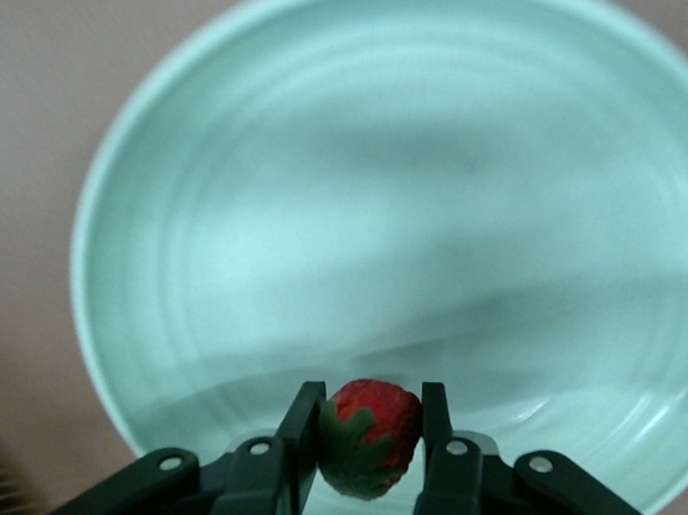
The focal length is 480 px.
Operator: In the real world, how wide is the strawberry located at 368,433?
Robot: 2.7 cm
